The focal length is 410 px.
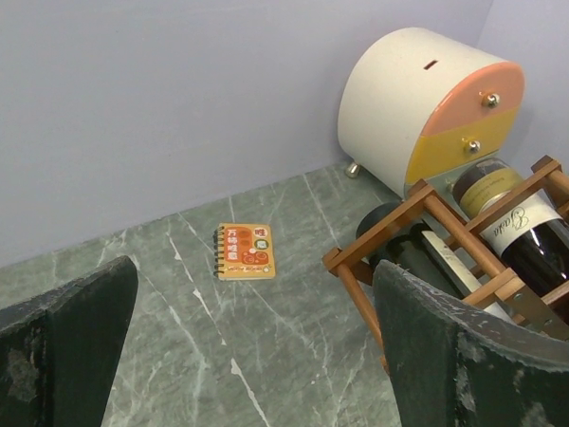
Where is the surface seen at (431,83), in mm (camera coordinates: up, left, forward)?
(173, -194, 551)

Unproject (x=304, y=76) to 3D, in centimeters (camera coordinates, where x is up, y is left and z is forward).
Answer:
(21.1, -3.1, 63.4)

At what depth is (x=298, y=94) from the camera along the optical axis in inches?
25.60

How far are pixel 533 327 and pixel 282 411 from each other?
0.865ft

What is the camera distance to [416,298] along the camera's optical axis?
106 mm

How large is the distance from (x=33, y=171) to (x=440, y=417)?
0.553 metres

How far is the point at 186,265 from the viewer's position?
582 mm

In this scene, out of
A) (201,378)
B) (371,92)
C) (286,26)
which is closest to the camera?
(201,378)

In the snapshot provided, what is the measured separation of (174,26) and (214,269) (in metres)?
0.320

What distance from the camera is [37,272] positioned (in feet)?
1.802

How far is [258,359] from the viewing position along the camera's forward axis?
19.13 inches

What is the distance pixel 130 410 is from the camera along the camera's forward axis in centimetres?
42.9

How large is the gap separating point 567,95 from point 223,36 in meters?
0.573

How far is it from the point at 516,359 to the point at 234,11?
0.542 meters

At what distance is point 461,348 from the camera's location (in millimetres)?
82

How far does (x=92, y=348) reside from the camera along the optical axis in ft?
0.360

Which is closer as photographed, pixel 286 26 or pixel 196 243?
pixel 286 26

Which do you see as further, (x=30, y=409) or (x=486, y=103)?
(x=486, y=103)

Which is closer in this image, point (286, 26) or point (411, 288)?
point (411, 288)

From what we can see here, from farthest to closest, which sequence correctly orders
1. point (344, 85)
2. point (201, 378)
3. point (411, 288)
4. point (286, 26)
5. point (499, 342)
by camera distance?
1. point (344, 85)
2. point (286, 26)
3. point (201, 378)
4. point (411, 288)
5. point (499, 342)

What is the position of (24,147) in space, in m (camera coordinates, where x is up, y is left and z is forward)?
(0.080, 0.316, 0.483)

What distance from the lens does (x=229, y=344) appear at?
497 millimetres

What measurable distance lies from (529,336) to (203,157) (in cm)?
58.4
